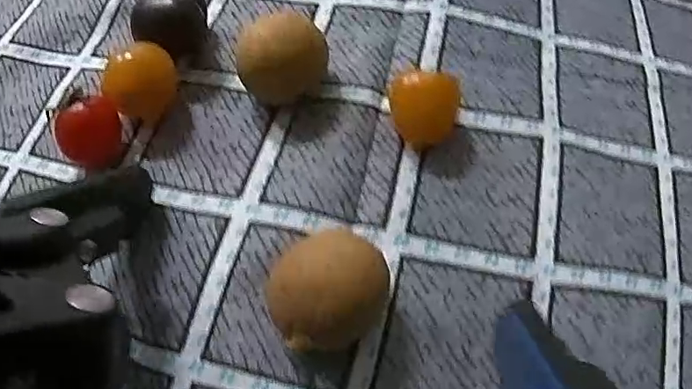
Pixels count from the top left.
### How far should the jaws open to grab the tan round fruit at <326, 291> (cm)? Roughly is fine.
Somewhere near 3 cm.

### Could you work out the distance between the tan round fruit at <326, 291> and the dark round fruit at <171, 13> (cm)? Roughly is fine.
Looks like 10 cm.

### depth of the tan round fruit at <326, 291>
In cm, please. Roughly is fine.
11 cm from the camera.

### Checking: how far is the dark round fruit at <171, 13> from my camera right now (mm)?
Estimated at 157 mm.

